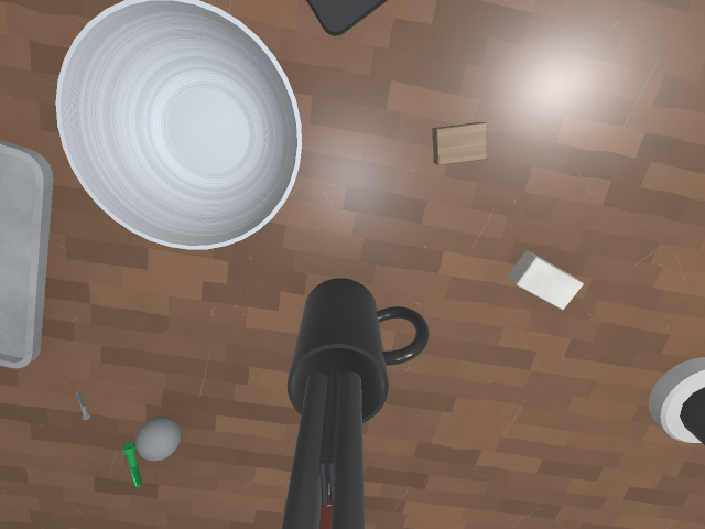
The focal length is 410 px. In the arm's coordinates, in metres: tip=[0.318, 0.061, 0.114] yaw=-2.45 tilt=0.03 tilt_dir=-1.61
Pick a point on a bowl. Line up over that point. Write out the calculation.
Bowl: at (179, 122)
Where the gripper would land: (341, 234)
Error right in the image ≈ -0.121 m
Error up in the image ≈ 0.094 m
Image right, in the arm's axes = (cos(yaw), sin(yaw)) = (cos(-2.45), sin(-2.45)) = (-0.770, -0.638)
Image up, in the arm's axes = (-sin(yaw), cos(yaw)) = (0.638, -0.770)
Move = error right · image right + error up · image up = -0.121 · (-0.770, -0.638) + 0.094 · (0.638, -0.770) = (0.153, 0.005) m
Goal = tip + move = (0.318, 0.061) + (0.153, 0.005) = (0.471, 0.066) m
Length of the move = √(0.153² + 0.005²) = 0.153 m
Lined up before the move (within 0.02 m)? 0.153 ≥ 0.02, so no
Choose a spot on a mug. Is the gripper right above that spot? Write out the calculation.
Mug: at (353, 327)
Where the gripper would land: (341, 234)
Error right in the image ≈ 0.007 m
Error up in the image ≈ -0.042 m
Image right, in the arm's axes = (cos(yaw), sin(yaw)) = (cos(-2.45), sin(-2.45)) = (-0.770, -0.638)
Image up, in the arm's axes = (-sin(yaw), cos(yaw)) = (0.638, -0.770)
Move = error right · image right + error up · image up = 0.007 · (-0.770, -0.638) + (-0.042) · (0.638, -0.770) = (-0.032, 0.028) m
Goal = tip + move = (0.318, 0.061) + (-0.032, 0.028) = (0.286, 0.089) m
Length of the move = √((-0.032)² + 0.028²) = 0.043 m
Lined up (within 0.02 m)? 0.043 ≥ 0.02, so no
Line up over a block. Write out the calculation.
Block: at (459, 143)
Where the gripper would land: (341, 234)
Error right in the image ≈ 0.093 m
Error up in the image ≈ 0.073 m
Image right, in the arm's axes = (cos(yaw), sin(yaw)) = (cos(-2.45), sin(-2.45)) = (-0.770, -0.638)
Image up, in the arm's axes = (-sin(yaw), cos(yaw)) = (0.638, -0.770)
Move = error right · image right + error up · image up = 0.093 · (-0.770, -0.638) + 0.073 · (0.638, -0.770) = (-0.025, -0.116) m
Goal = tip + move = (0.318, 0.061) + (-0.025, -0.116) = (0.293, -0.055) m
Length of the move = √((-0.025)² + (-0.116)²) = 0.119 m
Lined up before the move (within 0.02 m)? 0.119 ≥ 0.02, so no
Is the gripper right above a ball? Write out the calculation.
Ball: at (158, 439)
Where the gripper would land: (341, 234)
Error right in the image ≈ -0.178 m
Error up in the image ≈ -0.181 m
Image right, in the arm's axes = (cos(yaw), sin(yaw)) = (cos(-2.45), sin(-2.45)) = (-0.770, -0.638)
Image up, in the arm's axes = (-sin(yaw), cos(yaw)) = (0.638, -0.770)
Move = error right · image right + error up · image up = -0.178 · (-0.770, -0.638) + (-0.181) · (0.638, -0.770) = (0.022, 0.253) m
Goal = tip + move = (0.318, 0.061) + (0.022, 0.253) = (0.340, 0.314) m
Length of the move = √(0.022² + 0.253²) = 0.254 m
Lined up (within 0.02 m)? 0.254 ≥ 0.02, so no
